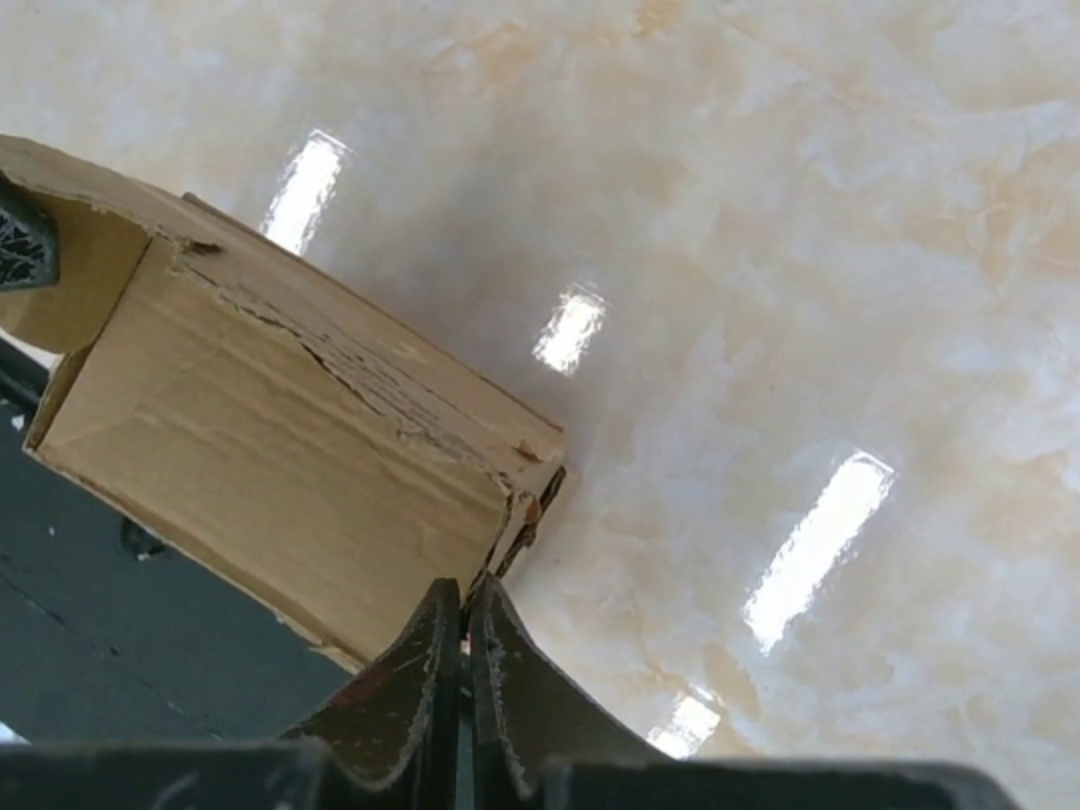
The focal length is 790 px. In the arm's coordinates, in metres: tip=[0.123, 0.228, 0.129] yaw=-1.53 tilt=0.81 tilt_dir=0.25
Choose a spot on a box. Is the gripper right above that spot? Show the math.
Box: pixel (237, 401)
Where the gripper would land: (548, 518)
Gap right in the image ~ -0.056 m
Gap up in the image ~ 0.036 m
Image right, in the arm's axes = (cos(yaw), sin(yaw)) = (cos(-1.53), sin(-1.53)) = (0.041, -0.999)
Image up, in the arm's axes = (-sin(yaw), cos(yaw)) = (0.999, 0.041)
Move = gap right * image right + gap up * image up = -0.056 * (0.041, -0.999) + 0.036 * (0.999, 0.041) = (0.034, 0.057) m
Target = tip + move = (0.123, 0.228) + (0.034, 0.057) = (0.157, 0.285) m
Length of the move = sqrt(0.034**2 + 0.057**2) = 0.066 m
Lined up (within 0.02 m)? 0.066 >= 0.02, so no
